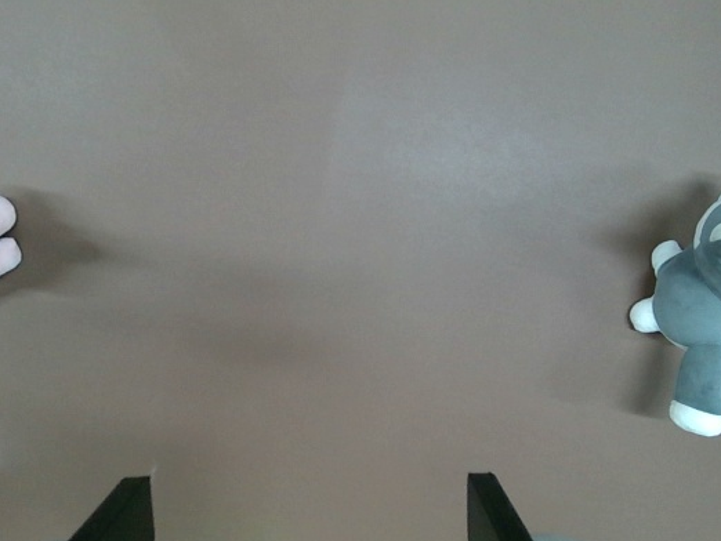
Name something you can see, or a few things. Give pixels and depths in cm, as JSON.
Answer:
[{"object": "husky", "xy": [716, 301], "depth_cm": 54.4}]

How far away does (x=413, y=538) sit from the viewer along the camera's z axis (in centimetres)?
68.6

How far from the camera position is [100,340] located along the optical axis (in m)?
0.653

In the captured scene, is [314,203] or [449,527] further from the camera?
[449,527]

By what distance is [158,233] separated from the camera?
0.635 metres

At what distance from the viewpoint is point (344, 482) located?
0.676 metres

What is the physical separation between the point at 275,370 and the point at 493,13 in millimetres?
484

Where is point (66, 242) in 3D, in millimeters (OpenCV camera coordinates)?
(-356, -34, 637)

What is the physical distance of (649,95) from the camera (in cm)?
61.2

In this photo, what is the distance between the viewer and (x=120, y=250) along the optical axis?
2.093 ft

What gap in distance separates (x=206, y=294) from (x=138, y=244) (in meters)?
0.100

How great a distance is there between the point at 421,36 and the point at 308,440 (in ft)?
1.641

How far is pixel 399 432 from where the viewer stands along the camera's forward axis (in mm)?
667

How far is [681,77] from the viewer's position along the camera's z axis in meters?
0.609

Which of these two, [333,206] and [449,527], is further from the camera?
[449,527]

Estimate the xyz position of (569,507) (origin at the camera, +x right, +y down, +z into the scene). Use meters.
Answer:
(0.268, 0.304, 0.678)

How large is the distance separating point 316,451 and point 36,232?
43.8cm
